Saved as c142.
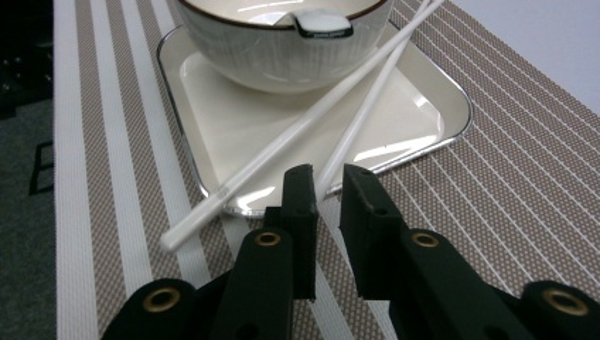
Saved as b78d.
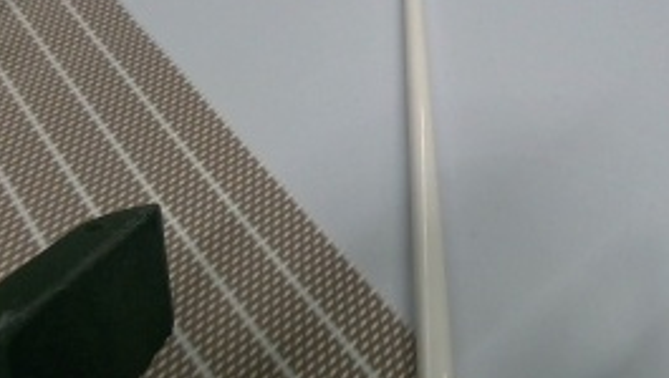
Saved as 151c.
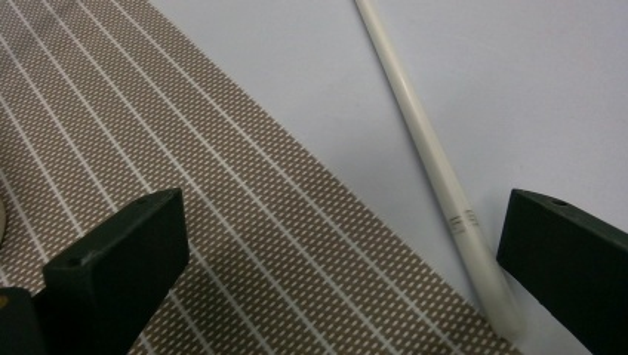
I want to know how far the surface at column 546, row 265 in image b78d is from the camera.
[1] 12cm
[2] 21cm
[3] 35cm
1
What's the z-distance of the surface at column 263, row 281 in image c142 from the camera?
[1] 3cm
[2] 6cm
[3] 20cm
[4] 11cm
2
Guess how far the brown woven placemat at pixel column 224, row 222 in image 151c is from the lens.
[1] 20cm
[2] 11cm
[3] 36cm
2
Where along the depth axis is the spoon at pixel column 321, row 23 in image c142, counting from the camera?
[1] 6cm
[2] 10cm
2
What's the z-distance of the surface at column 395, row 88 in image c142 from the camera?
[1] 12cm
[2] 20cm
2
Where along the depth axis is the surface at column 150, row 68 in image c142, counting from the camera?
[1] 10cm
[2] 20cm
2
